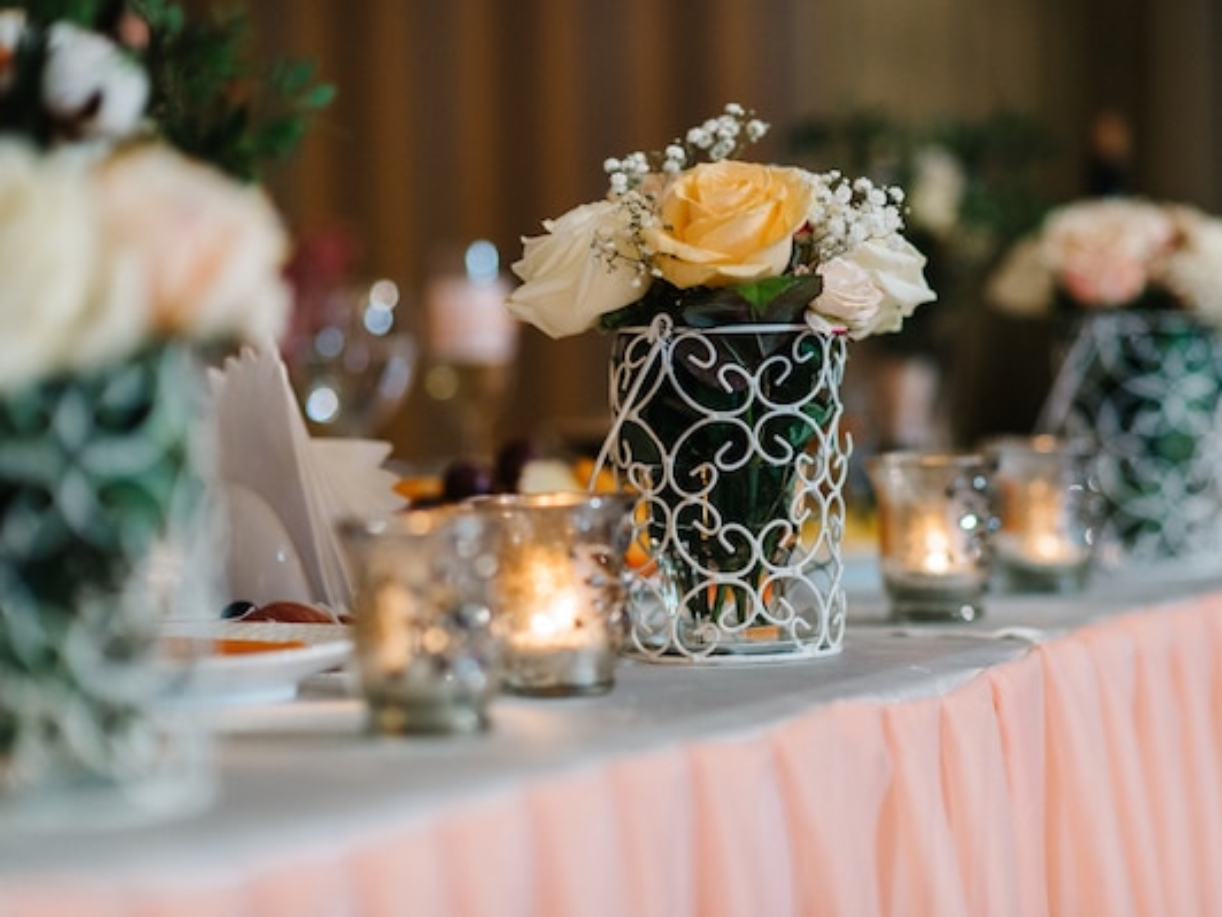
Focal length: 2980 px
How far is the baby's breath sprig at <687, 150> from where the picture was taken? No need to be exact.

161cm

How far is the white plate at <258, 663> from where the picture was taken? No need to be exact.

137cm

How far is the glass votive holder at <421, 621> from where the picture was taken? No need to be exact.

130cm

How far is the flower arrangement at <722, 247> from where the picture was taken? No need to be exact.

154cm

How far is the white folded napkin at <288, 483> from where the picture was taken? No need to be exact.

177cm

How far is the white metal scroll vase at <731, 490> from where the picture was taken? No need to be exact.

159cm

